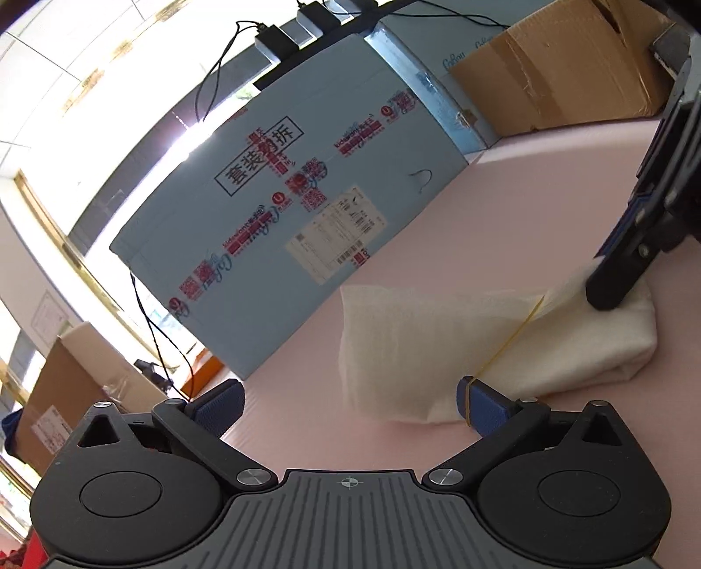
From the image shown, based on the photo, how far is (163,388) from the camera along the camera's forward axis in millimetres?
847

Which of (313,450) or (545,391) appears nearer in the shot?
(545,391)

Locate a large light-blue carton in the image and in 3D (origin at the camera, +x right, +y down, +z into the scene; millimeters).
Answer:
(281, 197), at (-92, -137, 408)

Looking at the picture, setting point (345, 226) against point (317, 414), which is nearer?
point (317, 414)

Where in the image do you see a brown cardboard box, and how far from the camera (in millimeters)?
(565, 66), 220 millimeters

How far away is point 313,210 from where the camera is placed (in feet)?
1.38

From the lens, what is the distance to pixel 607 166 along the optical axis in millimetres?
197

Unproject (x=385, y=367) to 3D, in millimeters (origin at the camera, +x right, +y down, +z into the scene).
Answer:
(18, 34, 167)

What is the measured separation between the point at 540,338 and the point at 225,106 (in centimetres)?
377.8

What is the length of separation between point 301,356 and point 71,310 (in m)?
1.89

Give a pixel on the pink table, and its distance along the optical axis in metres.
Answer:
(526, 210), 0.250 metres

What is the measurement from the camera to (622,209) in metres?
0.16

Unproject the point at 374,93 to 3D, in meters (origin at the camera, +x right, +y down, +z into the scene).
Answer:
(0.033, -0.300, 0.400)

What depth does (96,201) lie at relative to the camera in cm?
222.0

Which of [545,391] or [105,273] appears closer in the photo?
[545,391]

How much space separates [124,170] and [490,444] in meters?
3.38

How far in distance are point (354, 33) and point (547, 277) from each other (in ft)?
1.47

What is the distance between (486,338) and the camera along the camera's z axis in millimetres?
147

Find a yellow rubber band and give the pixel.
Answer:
[508, 343]

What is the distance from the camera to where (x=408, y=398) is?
0.17 metres

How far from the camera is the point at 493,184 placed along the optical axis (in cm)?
34.4
